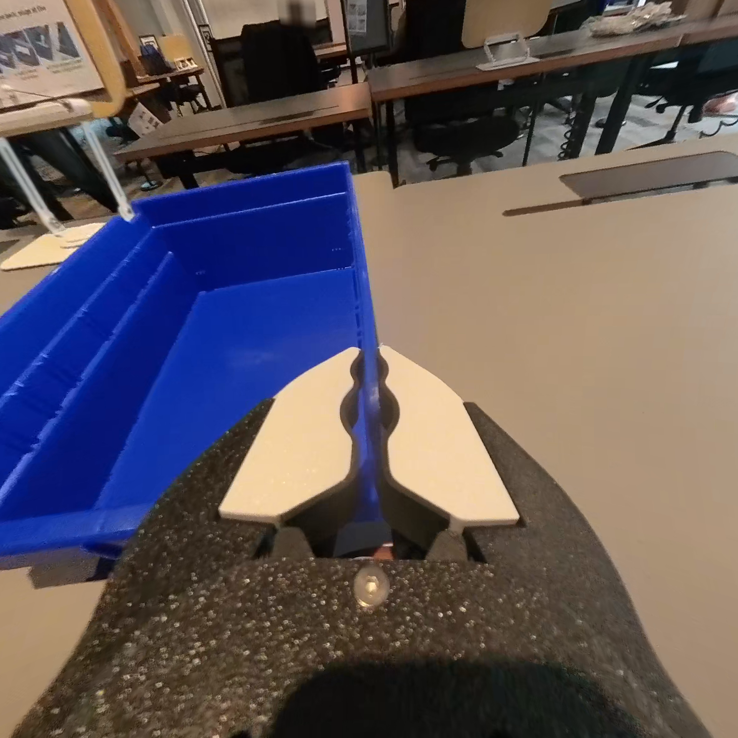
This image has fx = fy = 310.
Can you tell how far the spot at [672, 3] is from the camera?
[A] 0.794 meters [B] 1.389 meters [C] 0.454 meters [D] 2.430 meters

[B]

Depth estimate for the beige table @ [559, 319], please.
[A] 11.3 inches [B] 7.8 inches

[A]

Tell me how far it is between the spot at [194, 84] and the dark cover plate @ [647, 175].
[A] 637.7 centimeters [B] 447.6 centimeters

[A]

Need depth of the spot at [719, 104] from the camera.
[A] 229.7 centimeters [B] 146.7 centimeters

[A]

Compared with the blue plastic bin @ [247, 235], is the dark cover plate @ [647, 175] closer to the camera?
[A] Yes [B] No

[B]

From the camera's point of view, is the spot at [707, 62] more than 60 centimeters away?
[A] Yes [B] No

[A]

